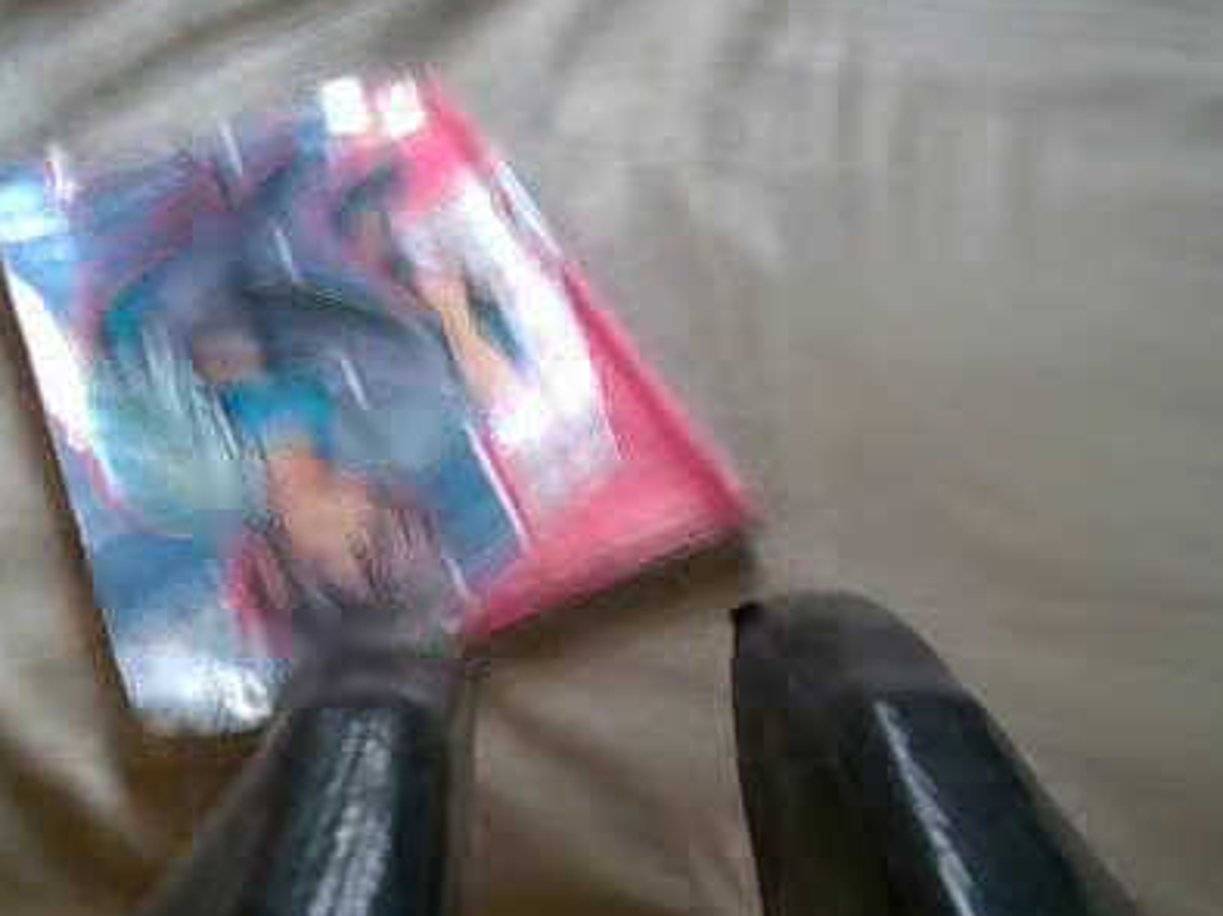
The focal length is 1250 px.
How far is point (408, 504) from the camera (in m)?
0.300
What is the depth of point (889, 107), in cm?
40.2
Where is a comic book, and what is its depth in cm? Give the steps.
Pixel: (336, 392)
Endpoints: (57, 462), (599, 304)
Size in pixels = sqrt((599 - 57)^2 + (462 - 304)^2) = 565 px
Physical size ≈ 14.6 cm
Distance from the camera = focal length * physical size / size in pixels = 1250 * 14.6 / 565 = 32.3 cm
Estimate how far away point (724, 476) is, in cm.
30.0
